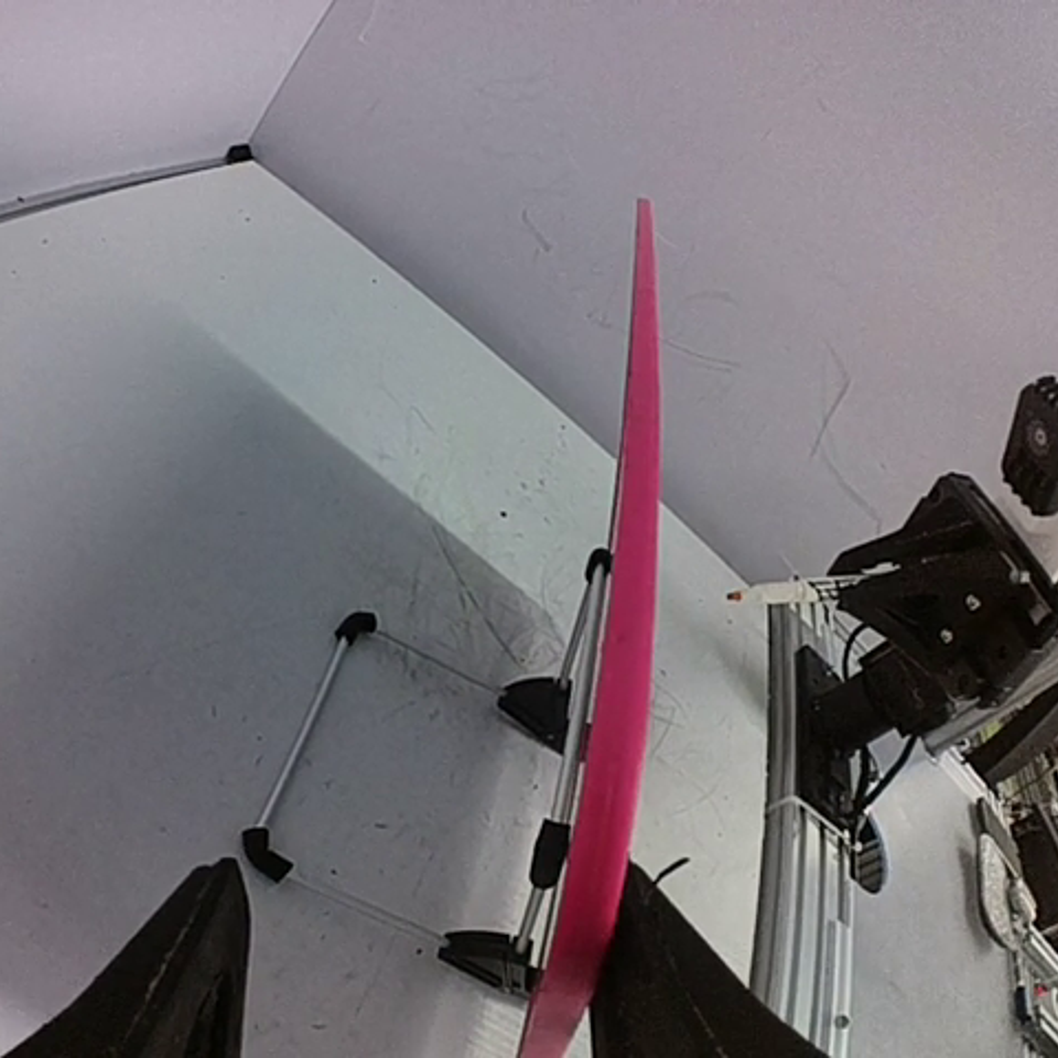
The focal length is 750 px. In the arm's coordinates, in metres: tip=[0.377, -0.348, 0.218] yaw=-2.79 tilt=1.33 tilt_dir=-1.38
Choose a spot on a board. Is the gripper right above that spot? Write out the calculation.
Board: at (607, 814)
Going straight down, the gripper lands at: (426, 895)
Gap right in the image: about 0.005 m
Gap up in the image: about 0.001 m
Image right, in the arm's axes = (cos(yaw), sin(yaw)) = (cos(-2.79), sin(-2.79)) = (-0.939, -0.344)
Image up, in the arm's axes = (-sin(yaw), cos(yaw)) = (0.344, -0.939)
Move = gap right * image right + gap up * image up = 0.005 * (-0.939, -0.344) + 0.001 * (0.344, -0.939) = (-0.004, -0.003) m
Goal = tip + move = (0.377, -0.348) + (-0.004, -0.003) = (0.373, -0.351) m
Length of the move = sqrt((-0.004)^2 + (-0.003)^2) = 0.005 m
Lined up (within 0.02 m)? 0.005 < 0.02, so yes
